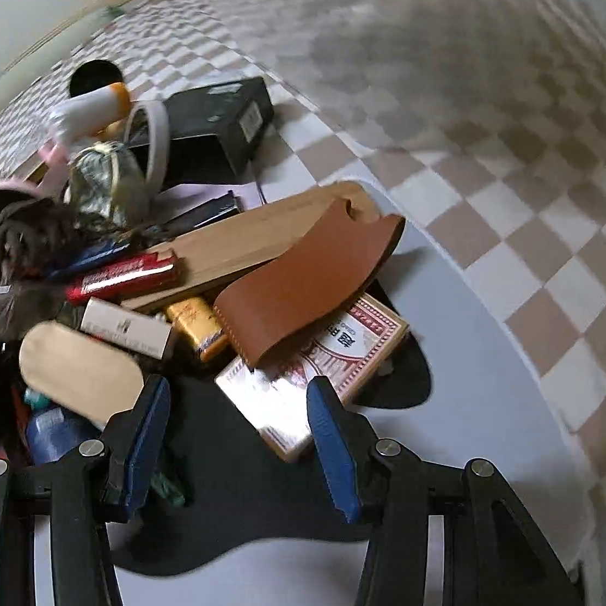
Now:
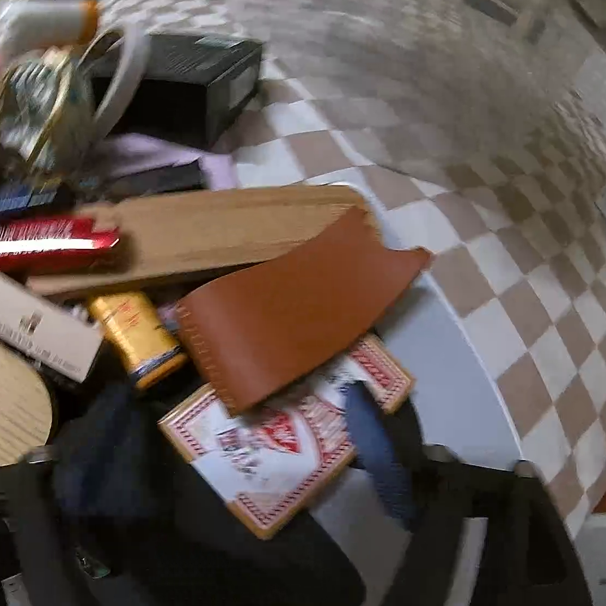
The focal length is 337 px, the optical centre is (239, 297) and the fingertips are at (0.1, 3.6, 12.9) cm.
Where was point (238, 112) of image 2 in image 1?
[258, 140]
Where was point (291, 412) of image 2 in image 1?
[303, 360]
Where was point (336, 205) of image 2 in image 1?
[327, 201]
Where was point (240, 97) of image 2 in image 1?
[254, 130]
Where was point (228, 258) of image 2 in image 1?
[252, 260]
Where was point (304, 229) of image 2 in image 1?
[304, 226]
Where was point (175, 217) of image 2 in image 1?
[212, 240]
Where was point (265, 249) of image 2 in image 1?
[277, 248]
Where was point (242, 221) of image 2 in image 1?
[260, 231]
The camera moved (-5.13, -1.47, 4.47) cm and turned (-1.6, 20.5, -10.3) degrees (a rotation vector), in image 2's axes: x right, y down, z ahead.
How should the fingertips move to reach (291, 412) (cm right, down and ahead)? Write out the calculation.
Same point in image 1: (303, 360)
Lens distortion: small
With the camera's turn undone = (303, 360) rotated by (1.6, -20.5, 10.3) degrees = (170, 350)
Shift in x = 170 - 291 = -121 px
Pixels from centre = 170 - 239 = -69 px
Depth = (focal length * move right - pixels from centre * move ahead) / shift = (337 * (-5.13) - (-69) * 4.47) / (-121) = (-1728.81 - (-308.43)) / (-121) = -1420.38 / (-121) = 11.7 cm
Right of the camera: about 1.9 cm
Down from the camera: about 4.2 cm
From the fingertips = (right, down, depth) - fingertips = (1.9, 4.2, 11.7) - (0.1, 3.6, 12.9) = (1.8, 0.6, -1.2) cm
If I closed now, would that point be between the fingertips? yes
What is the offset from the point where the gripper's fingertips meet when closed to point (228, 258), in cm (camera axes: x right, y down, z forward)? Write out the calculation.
Same point in image 1: (252, 260)
Lens distortion: small
With the camera's turn undone = (252, 260) rotated by (1.6, -20.5, 10.3) degrees = (136, 240)
Shift in x = 136 - 228 = -92 px
Pixels from centre = 136 - 239 = -103 px
Depth = (focal length * move right - pixels from centre * move ahead) / shift = (337 * (-5.13) - (-103) * 4.47) / (-92) = (-1728.81 - (-460.41)) / (-92) = -1268.4 / (-92) = 13.8 cm
Right of the camera = (x - centre x) * depth / focal length = (228 - 239) * 13.8 / 337 = -0.5 cm
Down from the camera = (y - centre y) * depth / focal length = (258 - 297) * 13.8 / 337 = -1.6 cm
From the fingertips = (right, down, depth) - fingertips = (-0.5, -1.6, 13.8) - (0.1, 3.6, 12.9) = (-0.6, -5.2, 0.9) cm
If I closed now, would that point be between the fingertips? no
